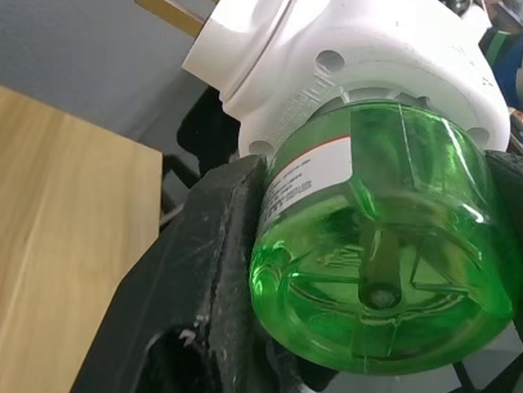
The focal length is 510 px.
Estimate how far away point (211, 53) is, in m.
0.105
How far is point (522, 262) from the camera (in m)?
0.078
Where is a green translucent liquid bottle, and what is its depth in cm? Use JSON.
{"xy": [387, 272], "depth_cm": 8.1}
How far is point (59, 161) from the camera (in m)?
0.461
